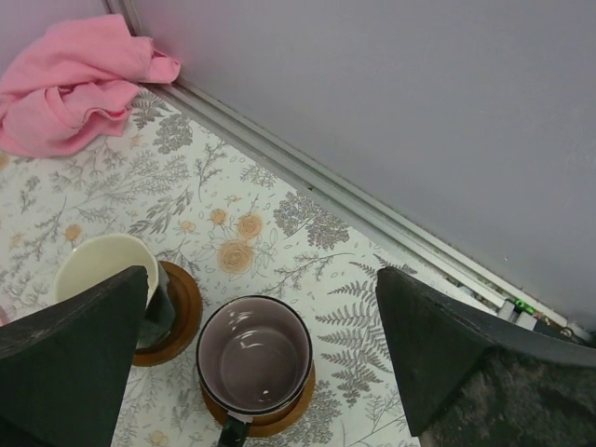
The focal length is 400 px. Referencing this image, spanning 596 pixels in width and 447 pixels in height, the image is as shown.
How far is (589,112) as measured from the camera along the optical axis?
292mm

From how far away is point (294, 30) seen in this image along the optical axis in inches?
15.59

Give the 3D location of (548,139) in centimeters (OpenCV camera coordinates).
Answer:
(19.0, -6.4, 32.4)

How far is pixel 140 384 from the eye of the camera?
376mm

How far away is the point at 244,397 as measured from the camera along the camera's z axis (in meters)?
0.36

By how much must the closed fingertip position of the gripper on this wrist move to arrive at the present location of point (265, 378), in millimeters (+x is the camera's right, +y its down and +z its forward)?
(-17, 125, 224)

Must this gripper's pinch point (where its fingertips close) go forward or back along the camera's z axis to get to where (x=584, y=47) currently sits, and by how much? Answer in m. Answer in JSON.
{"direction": "forward", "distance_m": 0.117}

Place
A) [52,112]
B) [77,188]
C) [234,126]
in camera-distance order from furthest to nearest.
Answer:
[234,126], [77,188], [52,112]

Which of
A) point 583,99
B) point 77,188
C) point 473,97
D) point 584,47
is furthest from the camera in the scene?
point 77,188

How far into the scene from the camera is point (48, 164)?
493 mm

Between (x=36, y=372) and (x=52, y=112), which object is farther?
(x=52, y=112)

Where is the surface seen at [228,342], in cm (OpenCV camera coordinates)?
(-6.4, 10.8, 36.2)

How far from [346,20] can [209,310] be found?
303mm

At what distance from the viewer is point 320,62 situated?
1.336 feet

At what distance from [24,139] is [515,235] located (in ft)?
1.86

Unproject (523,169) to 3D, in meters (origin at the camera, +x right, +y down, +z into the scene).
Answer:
(0.191, -0.045, 0.358)

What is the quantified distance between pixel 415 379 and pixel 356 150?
0.38m

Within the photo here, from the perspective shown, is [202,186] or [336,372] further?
[202,186]

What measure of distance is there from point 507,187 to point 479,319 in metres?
0.32

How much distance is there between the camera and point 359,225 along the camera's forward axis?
1.531ft

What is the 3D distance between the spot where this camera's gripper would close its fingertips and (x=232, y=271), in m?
0.29

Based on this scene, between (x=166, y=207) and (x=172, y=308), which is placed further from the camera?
(x=166, y=207)

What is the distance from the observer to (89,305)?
9.8 cm

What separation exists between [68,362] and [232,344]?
29.7 cm

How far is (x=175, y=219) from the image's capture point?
0.46 m

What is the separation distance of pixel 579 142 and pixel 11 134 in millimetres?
592

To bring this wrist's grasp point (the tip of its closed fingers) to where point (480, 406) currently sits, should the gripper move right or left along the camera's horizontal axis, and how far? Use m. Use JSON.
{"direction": "right", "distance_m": 0.050}
